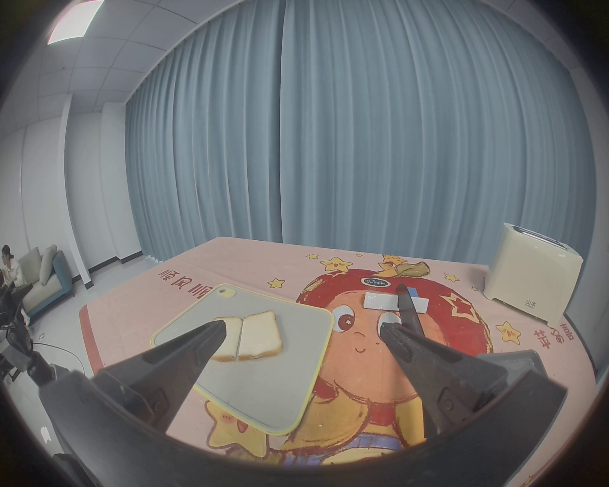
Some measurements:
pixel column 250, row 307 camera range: 28 cm
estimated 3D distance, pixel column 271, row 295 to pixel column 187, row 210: 162 cm
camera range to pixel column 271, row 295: 31 cm
